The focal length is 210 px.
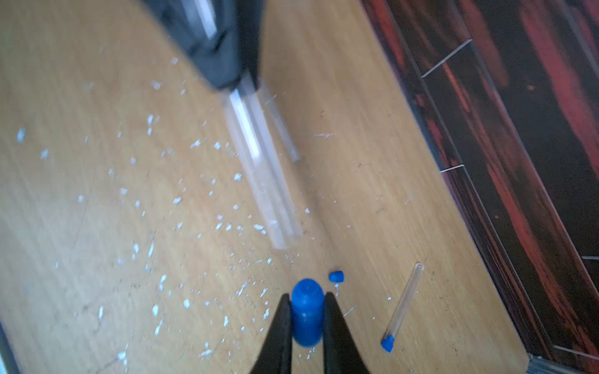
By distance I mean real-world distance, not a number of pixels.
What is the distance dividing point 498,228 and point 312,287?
0.617 m

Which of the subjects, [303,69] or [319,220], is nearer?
[319,220]

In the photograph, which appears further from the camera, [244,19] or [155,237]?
[155,237]

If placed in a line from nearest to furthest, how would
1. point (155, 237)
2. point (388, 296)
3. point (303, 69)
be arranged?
point (155, 237) < point (388, 296) < point (303, 69)

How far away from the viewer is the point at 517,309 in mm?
517

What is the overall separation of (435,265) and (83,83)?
2.095 ft

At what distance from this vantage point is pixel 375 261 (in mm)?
375

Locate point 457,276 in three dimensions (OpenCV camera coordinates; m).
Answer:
(0.345, 0.192, 0.469)

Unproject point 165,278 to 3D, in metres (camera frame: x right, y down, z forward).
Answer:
(-0.156, 0.099, 0.238)

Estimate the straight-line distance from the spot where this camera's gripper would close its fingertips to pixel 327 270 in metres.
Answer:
0.247

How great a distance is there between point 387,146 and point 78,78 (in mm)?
505

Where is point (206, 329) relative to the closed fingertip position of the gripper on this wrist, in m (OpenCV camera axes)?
(-0.113, 0.106, 0.148)

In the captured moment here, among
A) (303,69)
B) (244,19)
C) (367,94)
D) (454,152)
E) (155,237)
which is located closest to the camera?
(244,19)

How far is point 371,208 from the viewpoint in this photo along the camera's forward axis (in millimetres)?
401

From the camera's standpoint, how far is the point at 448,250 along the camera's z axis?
1.569 feet

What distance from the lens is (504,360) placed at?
47.6 centimetres

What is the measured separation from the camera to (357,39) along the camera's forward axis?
51.1 centimetres

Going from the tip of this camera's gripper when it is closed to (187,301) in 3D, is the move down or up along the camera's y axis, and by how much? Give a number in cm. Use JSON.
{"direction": "down", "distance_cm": 7.4}

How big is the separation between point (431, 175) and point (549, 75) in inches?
9.58

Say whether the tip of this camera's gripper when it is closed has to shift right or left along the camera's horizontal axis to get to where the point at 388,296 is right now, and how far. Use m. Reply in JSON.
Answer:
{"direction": "right", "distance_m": 0.151}

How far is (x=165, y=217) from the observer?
251mm

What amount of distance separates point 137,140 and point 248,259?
0.196 meters

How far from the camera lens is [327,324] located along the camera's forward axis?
0.076 metres

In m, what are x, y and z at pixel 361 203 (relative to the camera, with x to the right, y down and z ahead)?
(0.109, 0.032, 0.393)

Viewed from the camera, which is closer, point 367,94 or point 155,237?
point 155,237

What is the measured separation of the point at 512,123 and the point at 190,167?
0.586 meters

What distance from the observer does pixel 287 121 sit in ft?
1.185
